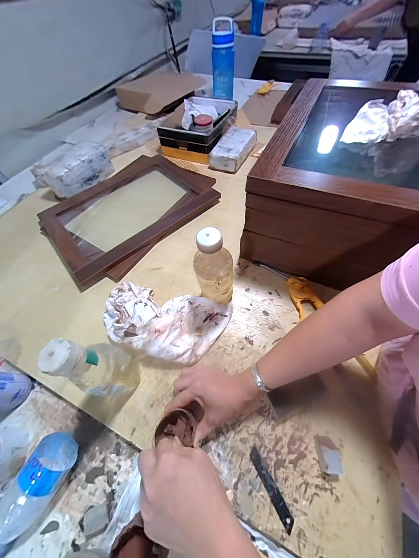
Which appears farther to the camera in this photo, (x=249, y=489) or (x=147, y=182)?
(x=147, y=182)

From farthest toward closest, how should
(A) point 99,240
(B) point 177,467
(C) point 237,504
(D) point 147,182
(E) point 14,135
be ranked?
(E) point 14,135 → (D) point 147,182 → (A) point 99,240 → (C) point 237,504 → (B) point 177,467

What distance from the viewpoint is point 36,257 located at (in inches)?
22.63

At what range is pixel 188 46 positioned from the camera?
4.624 ft

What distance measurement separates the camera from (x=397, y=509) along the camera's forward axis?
285 millimetres

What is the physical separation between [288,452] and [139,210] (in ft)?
2.357

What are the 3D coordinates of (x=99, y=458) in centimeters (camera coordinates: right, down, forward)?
(-19.2, 31.4, 35.3)

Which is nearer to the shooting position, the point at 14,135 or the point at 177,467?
the point at 177,467

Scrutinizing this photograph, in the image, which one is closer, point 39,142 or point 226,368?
point 226,368

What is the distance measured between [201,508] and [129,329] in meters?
0.296

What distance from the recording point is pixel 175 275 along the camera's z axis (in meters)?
0.520

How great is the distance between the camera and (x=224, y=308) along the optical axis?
434mm

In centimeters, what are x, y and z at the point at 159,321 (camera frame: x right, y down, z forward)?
(-9.5, 8.1, 38.3)

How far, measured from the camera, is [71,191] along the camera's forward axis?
2.228ft

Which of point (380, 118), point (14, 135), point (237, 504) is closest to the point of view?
point (237, 504)

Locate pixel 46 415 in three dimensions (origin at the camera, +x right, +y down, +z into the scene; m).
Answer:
(-0.317, 0.265, 0.393)

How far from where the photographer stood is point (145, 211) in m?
0.673

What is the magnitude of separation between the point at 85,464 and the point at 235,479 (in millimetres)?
258

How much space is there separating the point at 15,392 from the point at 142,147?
0.928 meters

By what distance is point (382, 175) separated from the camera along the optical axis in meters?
0.404

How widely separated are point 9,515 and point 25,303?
0.388 m

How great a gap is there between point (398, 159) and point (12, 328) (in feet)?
2.943

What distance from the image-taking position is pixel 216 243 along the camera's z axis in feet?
0.967
